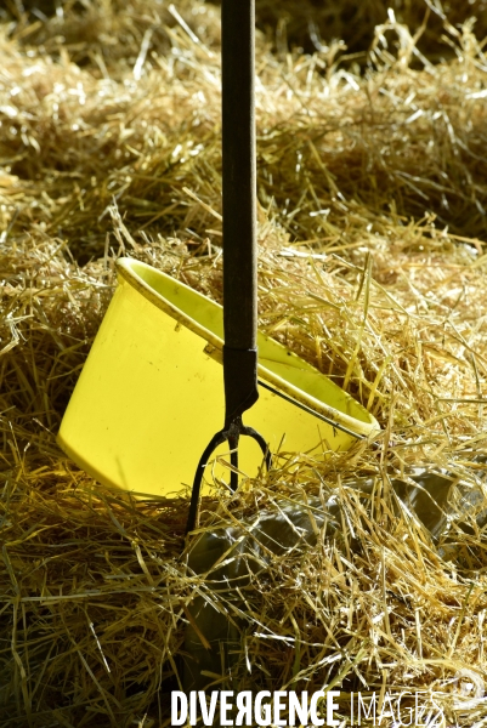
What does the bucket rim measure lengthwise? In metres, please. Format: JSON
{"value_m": 0.31}
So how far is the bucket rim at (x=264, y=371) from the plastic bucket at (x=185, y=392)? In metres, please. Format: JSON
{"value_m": 0.10}
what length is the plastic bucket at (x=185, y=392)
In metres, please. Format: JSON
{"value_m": 0.30}
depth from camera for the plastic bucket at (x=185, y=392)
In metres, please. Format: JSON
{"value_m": 1.58}
